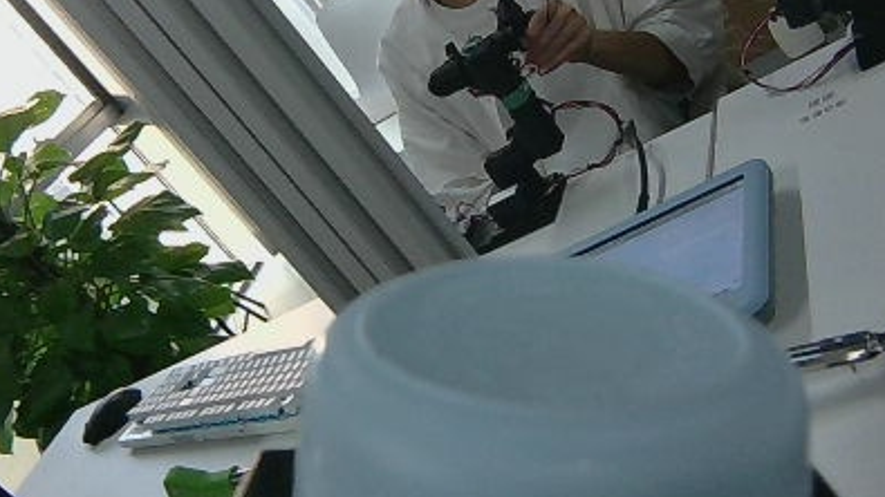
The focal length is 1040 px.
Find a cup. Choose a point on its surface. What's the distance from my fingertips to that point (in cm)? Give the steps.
Where the fingertips would meet: pixel (525, 493), depth ≈ 16.0 cm
Cup: pixel (550, 460), depth ≈ 9.7 cm
Forward = object depth − fingertip depth = 9.7 − 16.0 = -6.3 cm
Right of the fingertips ≈ -0.2 cm
Down from the fingertips ≈ -2.6 cm
Total distance = √(forward² + right² + down²) = √((-6.3)² + (-0.2)² + (-2.6)²) = 6.8 cm
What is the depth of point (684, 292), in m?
0.131
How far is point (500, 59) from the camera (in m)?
1.189
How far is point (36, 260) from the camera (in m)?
2.924
